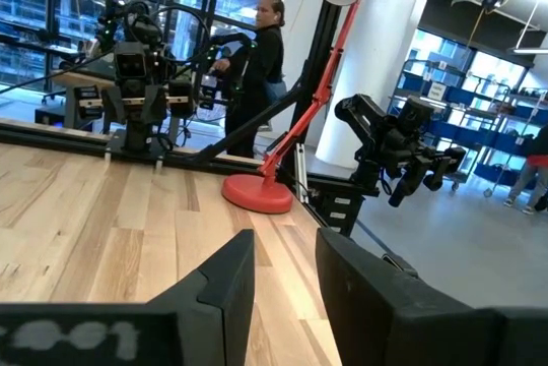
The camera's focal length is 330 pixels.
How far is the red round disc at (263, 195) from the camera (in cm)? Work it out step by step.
Real size ≈ 13.9 cm
Edge pixels: (223, 185), (291, 202)
Size in the image = sqrt((291 - 223)^2 + (202 - 185)^2) = 70 px
Distance = focal length * real size / size in the image = 330 * 13.9 / 70 = 65.5 cm
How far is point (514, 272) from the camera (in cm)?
280.2
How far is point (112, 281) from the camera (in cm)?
35.8
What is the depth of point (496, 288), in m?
2.47
